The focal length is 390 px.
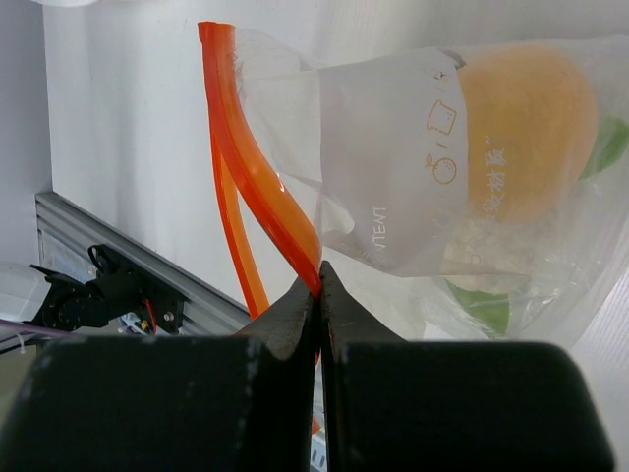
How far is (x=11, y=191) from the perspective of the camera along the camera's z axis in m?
0.67

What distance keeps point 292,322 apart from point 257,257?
13.81 inches

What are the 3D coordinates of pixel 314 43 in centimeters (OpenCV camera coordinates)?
(-0.4, -17.9, 35.1)

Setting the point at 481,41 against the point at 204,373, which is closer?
the point at 204,373

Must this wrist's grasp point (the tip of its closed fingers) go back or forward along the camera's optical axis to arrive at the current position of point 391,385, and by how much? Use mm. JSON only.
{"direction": "back", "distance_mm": 117}

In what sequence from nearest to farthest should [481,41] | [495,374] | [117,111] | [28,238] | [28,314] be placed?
[495,374] → [481,41] → [28,314] → [117,111] → [28,238]

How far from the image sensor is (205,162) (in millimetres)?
457

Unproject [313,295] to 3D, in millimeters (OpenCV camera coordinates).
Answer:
(-2, 17, 117)

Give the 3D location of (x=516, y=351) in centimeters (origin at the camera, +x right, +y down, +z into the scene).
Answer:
(1.8, 1.0, 3.4)

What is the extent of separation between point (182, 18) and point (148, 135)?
0.491 feet

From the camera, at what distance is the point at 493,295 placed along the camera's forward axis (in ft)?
0.87

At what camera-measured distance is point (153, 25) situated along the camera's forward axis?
453mm

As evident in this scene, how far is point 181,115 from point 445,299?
14.39 inches

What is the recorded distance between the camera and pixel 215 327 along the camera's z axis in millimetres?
511

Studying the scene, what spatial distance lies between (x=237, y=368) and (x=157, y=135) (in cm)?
51.7

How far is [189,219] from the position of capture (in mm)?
494

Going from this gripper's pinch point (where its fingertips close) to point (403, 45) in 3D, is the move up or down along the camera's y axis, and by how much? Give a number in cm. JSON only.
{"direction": "up", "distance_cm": 17.3}

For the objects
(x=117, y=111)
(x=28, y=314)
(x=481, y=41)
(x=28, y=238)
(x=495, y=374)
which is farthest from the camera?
(x=28, y=238)

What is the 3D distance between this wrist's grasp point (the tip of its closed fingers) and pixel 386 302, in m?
0.23

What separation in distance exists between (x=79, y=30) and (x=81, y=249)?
0.34 meters

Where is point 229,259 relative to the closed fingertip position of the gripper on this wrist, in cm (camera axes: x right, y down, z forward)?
(-10.9, 0.9, 32.3)

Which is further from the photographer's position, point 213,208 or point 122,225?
point 122,225

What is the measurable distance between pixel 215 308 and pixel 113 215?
234mm

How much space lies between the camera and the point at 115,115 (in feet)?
1.73

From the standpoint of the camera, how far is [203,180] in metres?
0.47

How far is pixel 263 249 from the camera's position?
1.415 feet
